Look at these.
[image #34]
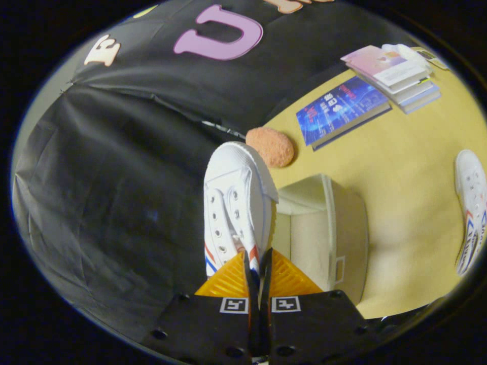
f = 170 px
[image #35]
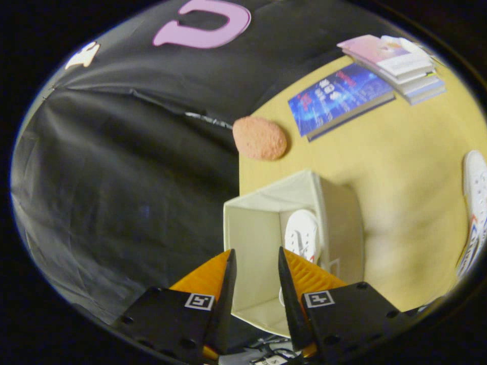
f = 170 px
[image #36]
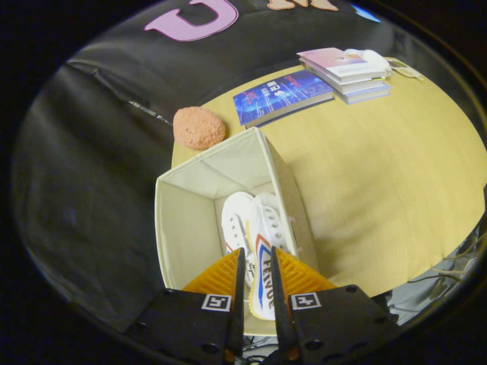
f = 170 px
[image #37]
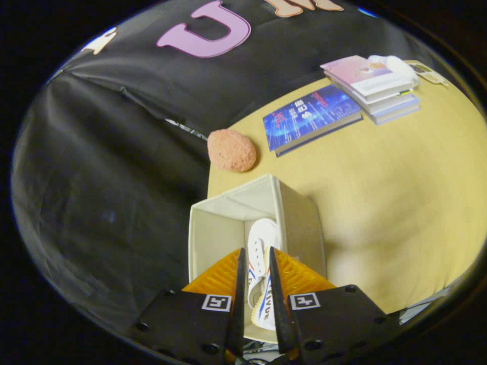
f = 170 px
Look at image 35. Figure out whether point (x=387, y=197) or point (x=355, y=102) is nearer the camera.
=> Point (x=387, y=197).
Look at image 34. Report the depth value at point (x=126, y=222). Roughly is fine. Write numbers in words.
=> Nineteen inches.
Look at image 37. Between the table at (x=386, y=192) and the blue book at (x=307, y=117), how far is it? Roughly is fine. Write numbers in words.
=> Eleven inches.
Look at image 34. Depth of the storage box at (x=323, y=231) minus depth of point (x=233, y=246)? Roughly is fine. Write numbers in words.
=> Seven inches.
